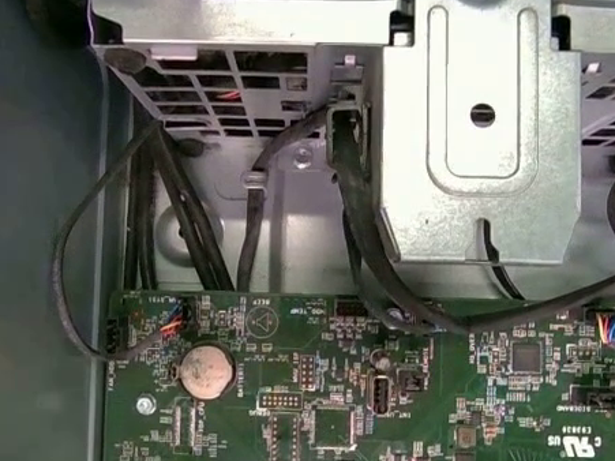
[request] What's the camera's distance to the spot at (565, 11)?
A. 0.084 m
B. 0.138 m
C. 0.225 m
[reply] B
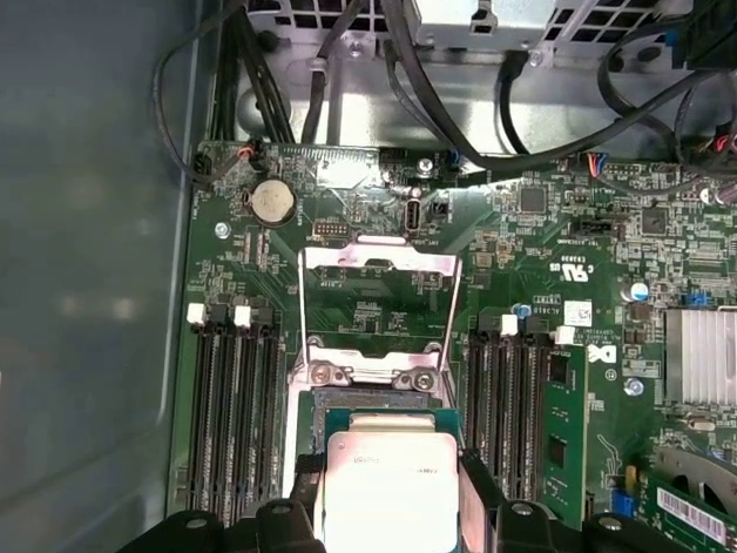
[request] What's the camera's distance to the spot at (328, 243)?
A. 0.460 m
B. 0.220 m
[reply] B
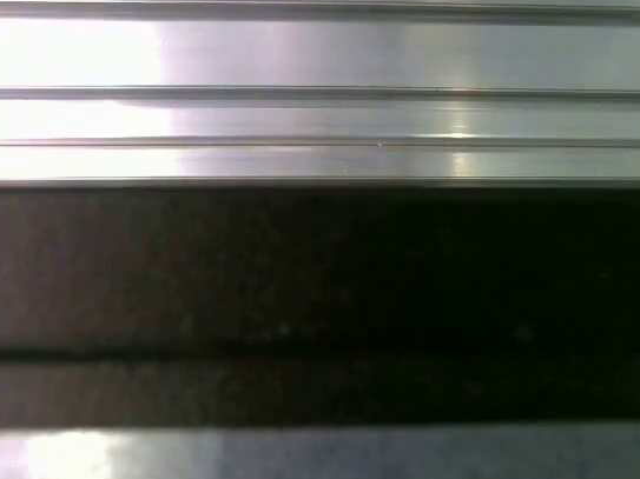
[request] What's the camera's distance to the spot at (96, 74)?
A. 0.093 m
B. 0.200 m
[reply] B
